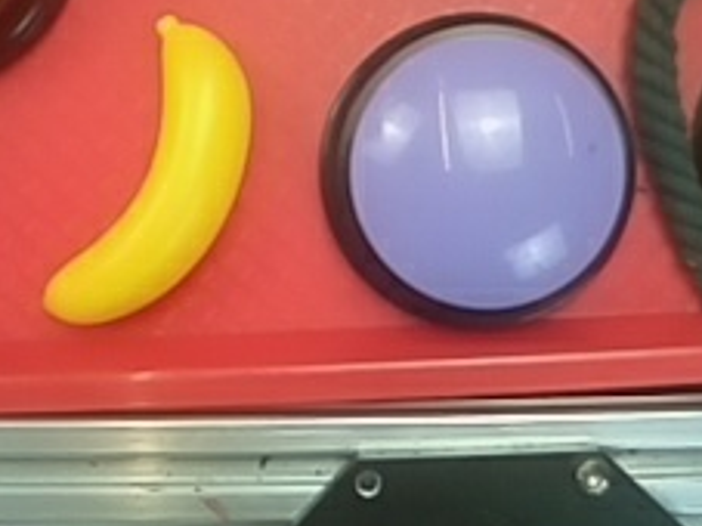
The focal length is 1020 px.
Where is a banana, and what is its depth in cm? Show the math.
Pixel: (159, 171)
Edge pixels: (108, 324), (226, 45)
Size in pixels = √((226 - 108)² + (324 - 45)²) = 303 px
Real size ≈ 8.6 cm
Depth = focal length × real size / size in pixels = 1020 × 8.6 / 303 = 29.0 cm
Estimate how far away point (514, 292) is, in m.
0.27
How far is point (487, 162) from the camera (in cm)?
26.6
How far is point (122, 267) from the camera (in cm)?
28.0
